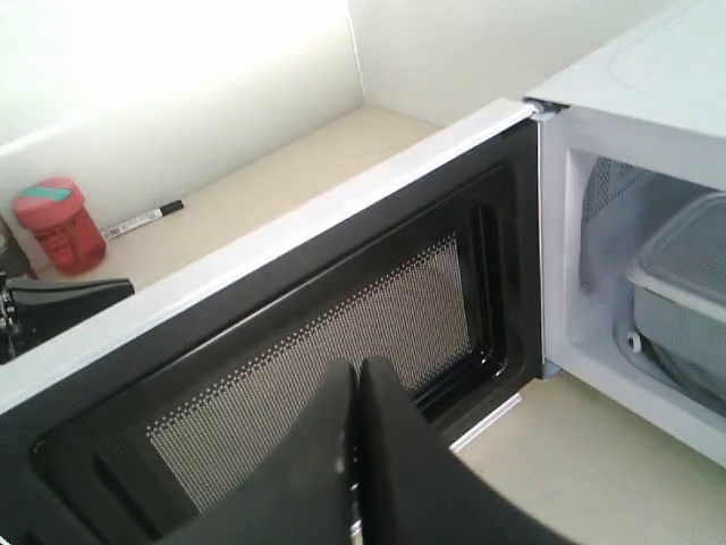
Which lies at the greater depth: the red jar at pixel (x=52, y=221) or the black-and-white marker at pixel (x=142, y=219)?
the black-and-white marker

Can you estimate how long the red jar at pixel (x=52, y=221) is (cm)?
about 13.6 cm

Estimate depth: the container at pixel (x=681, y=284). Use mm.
about 385 mm

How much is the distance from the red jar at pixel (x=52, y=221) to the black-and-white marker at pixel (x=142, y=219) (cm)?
about 15.9 cm

